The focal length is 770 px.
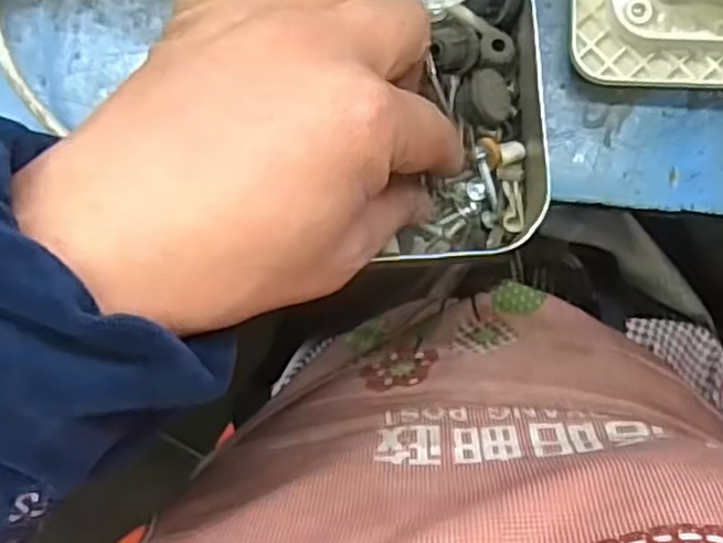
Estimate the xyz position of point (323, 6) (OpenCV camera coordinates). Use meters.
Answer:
(-0.010, -0.081, 0.233)

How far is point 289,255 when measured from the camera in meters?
0.219

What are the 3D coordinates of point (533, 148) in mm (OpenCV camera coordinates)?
(75, -54, 323)

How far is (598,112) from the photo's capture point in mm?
322

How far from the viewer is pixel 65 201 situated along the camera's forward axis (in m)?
0.209

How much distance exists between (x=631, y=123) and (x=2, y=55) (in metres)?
0.256

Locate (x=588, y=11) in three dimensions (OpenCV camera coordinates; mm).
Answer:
(97, -110, 310)

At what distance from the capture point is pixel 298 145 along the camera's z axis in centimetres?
20.8

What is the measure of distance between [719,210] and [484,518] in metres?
0.187

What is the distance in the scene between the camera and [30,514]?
0.219 m

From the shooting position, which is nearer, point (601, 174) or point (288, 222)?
point (288, 222)

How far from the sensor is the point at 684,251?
1136 mm

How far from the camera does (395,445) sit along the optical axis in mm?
267

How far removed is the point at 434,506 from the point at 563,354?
120 millimetres

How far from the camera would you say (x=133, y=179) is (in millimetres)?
207

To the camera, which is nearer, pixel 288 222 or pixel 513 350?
pixel 288 222

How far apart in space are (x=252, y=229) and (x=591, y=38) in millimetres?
180

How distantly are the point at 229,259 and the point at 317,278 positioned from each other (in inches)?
1.31

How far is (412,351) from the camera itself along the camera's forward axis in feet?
1.105

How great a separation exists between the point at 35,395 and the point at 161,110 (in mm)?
79

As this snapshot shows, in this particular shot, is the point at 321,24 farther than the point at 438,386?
No
